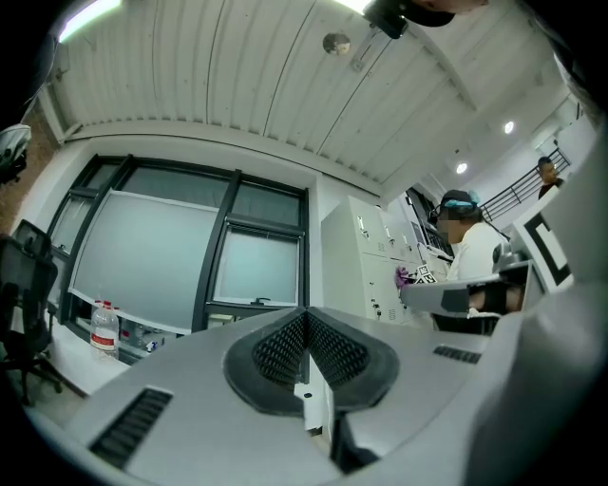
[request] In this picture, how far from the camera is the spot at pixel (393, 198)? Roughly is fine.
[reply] 2.1 meters
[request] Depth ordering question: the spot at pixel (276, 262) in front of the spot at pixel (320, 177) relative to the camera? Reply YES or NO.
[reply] YES
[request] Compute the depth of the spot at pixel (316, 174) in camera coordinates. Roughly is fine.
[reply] 1.7 meters
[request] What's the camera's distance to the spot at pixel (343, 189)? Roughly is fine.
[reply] 1.9 meters
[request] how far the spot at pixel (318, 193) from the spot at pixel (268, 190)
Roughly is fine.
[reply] 0.7 meters
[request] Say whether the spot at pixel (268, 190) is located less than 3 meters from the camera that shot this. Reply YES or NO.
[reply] YES
